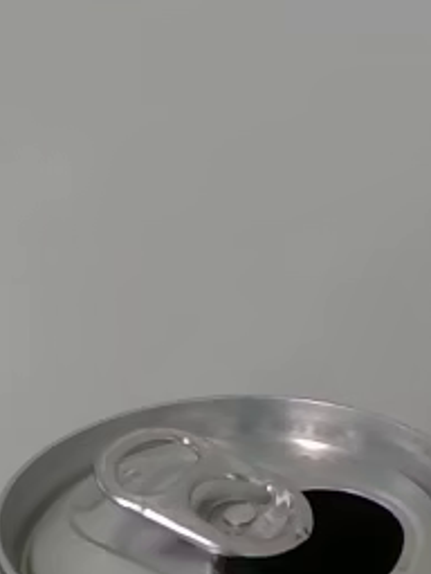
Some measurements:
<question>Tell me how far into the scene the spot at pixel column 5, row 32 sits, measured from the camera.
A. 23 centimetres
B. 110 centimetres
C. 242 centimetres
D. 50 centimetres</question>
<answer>A</answer>
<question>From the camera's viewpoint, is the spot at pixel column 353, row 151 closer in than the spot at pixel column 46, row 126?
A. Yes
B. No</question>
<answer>A</answer>
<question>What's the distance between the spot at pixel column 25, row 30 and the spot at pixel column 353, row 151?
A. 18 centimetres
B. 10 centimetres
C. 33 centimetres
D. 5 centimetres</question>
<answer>B</answer>
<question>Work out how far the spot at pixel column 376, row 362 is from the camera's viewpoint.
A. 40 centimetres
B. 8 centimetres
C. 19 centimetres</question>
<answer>C</answer>
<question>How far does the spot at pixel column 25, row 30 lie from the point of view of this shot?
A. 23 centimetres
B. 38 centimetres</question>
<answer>A</answer>
